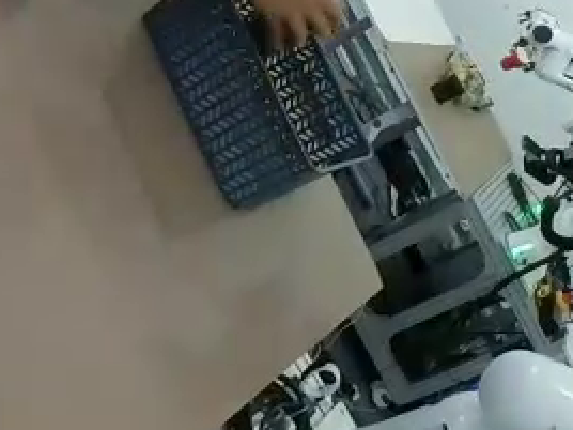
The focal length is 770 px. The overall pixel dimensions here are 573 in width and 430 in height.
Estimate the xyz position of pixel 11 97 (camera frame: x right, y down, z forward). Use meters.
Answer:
(-0.265, -0.111, 0.705)

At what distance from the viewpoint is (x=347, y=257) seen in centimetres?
116.4

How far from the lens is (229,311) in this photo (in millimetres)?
862

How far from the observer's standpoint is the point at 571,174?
3.400 ft

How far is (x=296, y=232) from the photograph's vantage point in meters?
1.065

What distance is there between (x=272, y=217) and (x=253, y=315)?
17.9 centimetres

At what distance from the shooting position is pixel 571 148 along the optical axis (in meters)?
1.037

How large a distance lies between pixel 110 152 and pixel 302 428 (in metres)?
0.503

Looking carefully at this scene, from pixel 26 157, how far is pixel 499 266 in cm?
211.5

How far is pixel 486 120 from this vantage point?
10.790 ft

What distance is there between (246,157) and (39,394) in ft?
1.417

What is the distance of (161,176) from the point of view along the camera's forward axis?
86.1 centimetres

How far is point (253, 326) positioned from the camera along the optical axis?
0.883 meters

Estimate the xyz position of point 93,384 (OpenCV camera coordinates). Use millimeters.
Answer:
(-170, 143, 645)

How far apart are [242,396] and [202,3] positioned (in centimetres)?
47.8

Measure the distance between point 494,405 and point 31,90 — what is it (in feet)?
2.097

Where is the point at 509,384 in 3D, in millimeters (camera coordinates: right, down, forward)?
(266, 206, 890)

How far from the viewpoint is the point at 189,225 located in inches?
34.14
